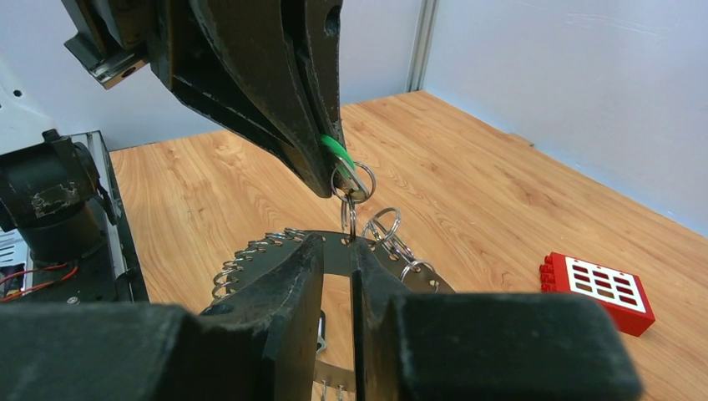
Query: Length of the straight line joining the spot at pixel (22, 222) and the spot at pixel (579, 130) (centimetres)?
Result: The segment joining the spot at pixel (22, 222) and the spot at pixel (579, 130) has a length of 79.7 centimetres.
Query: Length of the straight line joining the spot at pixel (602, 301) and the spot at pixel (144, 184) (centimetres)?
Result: The segment joining the spot at pixel (602, 301) and the spot at pixel (144, 184) has a length of 60.2 centimetres.
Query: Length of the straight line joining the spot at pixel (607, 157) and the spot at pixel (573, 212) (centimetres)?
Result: The segment joining the spot at pixel (607, 157) and the spot at pixel (573, 212) has a length of 15.4 centimetres.
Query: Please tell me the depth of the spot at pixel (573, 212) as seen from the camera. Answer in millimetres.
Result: The depth of the spot at pixel (573, 212) is 549 millimetres.
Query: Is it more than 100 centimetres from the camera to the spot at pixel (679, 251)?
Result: No
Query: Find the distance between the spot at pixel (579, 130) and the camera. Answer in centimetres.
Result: In camera coordinates, the spot at pixel (579, 130) has a depth of 64.5 centimetres.
